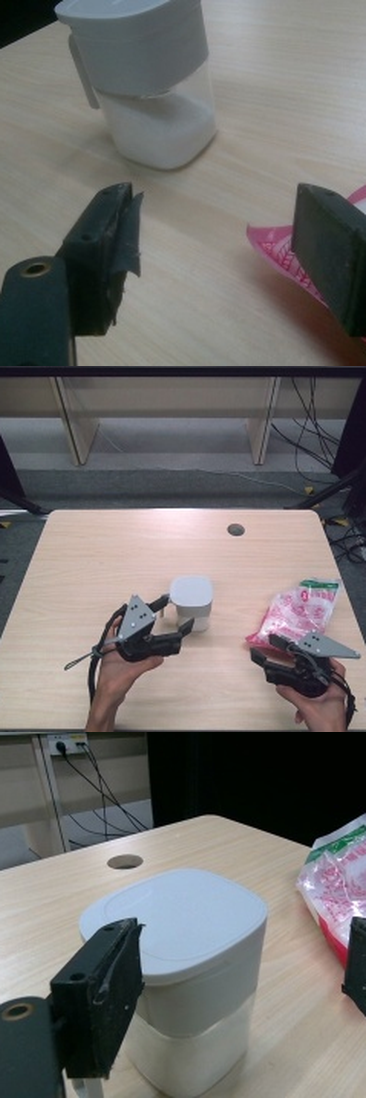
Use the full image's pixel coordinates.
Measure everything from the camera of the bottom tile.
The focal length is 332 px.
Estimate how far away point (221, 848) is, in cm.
52.2
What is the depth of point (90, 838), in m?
1.876
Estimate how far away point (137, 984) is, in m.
0.097
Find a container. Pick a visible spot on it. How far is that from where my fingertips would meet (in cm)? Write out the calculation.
Where the fingertips would meet: pixel (246, 937), depth ≈ 11.4 cm
Container: pixel (180, 961), depth ≈ 13.7 cm
Ahead = object depth - fingertip depth = 13.7 - 11.4 = 2.3 cm
Right of the fingertips ≈ -2.5 cm
Down from the fingertips ≈ 1.2 cm
Straight-line distance = √(ahead² + right² + down²) = √(2.3² + (-2.5)² + 1.2²) = 3.6 cm
